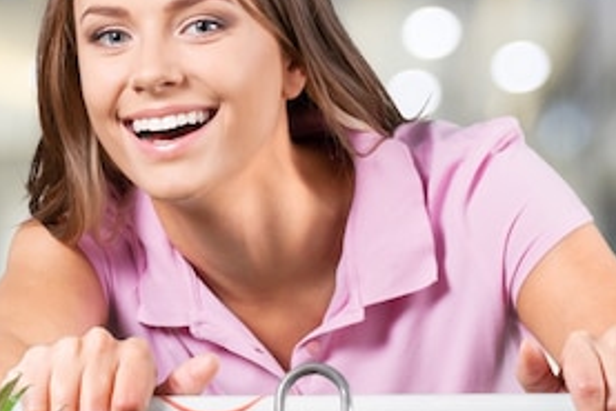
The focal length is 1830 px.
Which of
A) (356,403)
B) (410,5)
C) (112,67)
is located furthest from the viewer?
(410,5)

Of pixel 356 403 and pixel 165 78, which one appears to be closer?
pixel 356 403

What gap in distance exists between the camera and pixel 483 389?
7.24 feet

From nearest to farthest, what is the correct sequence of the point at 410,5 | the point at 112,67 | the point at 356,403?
the point at 356,403 < the point at 112,67 < the point at 410,5

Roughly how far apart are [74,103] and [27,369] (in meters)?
0.84

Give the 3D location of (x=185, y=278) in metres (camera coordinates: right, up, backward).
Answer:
(-0.14, -0.09, -2.16)

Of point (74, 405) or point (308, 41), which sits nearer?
point (74, 405)

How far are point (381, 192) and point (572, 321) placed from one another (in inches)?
13.4

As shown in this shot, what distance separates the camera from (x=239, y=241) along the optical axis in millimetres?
2204

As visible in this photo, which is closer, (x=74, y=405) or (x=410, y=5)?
(x=74, y=405)

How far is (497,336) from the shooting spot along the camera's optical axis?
2170 millimetres

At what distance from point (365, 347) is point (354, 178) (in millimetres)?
247

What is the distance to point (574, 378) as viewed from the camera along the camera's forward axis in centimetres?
141

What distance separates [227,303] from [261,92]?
282 mm

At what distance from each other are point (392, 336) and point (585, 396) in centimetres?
73

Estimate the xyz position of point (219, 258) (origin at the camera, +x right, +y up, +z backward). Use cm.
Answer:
(-11, -6, -222)

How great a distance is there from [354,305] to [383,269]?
0.18ft

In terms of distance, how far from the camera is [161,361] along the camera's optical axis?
2.15 metres

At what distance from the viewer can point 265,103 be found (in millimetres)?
2134

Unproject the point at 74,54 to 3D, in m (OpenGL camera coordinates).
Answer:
(-0.28, 0.18, -2.20)

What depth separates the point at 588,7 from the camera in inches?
376

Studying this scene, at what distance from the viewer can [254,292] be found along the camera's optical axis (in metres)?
2.23

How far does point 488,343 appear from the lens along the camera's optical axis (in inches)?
84.9
